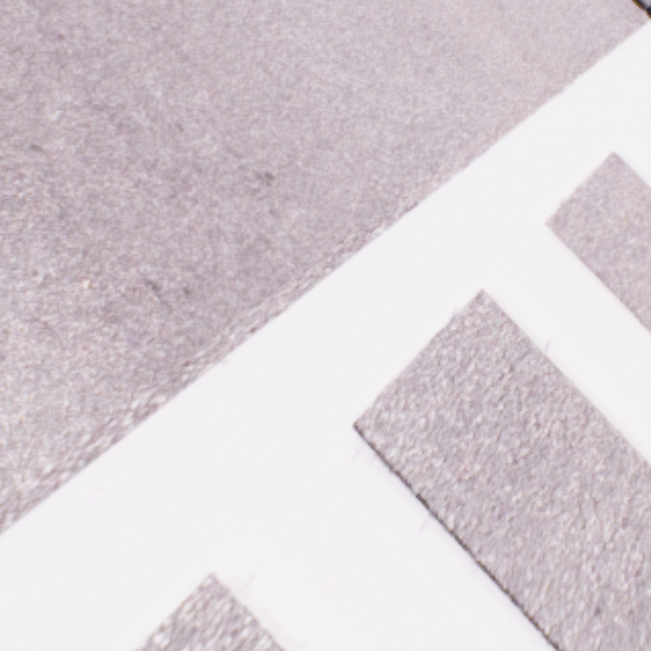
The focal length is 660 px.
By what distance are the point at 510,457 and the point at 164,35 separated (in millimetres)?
2184

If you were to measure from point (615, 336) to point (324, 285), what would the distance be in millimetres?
1372

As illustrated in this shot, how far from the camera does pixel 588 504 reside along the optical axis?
2509mm

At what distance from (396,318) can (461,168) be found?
878 millimetres

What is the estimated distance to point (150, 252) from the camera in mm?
2368

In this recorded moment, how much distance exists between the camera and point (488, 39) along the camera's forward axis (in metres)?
3.38

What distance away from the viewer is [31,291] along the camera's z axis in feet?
7.27

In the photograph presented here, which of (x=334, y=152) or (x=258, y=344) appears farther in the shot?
(x=334, y=152)

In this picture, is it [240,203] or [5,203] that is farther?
[240,203]

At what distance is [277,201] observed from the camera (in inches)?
102

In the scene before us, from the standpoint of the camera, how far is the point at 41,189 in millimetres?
2339

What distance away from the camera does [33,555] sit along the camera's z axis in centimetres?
199

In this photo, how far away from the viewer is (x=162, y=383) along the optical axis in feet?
7.31

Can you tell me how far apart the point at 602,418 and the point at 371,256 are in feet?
3.85

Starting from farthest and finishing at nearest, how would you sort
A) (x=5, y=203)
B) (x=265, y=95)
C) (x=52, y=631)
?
(x=265, y=95) > (x=5, y=203) > (x=52, y=631)

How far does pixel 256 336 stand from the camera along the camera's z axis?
2.37 m

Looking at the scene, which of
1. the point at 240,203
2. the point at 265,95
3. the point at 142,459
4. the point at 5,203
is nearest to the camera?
the point at 142,459

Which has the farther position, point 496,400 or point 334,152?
point 334,152

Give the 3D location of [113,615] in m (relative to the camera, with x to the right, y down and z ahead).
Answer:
(-0.51, 0.72, 1.99)

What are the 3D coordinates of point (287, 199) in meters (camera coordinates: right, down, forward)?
(-0.14, -0.51, 2.60)

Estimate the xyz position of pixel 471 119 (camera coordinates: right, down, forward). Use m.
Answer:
(0.73, -1.03, 3.10)

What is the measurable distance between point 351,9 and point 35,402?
225cm

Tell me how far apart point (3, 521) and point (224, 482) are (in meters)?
0.55
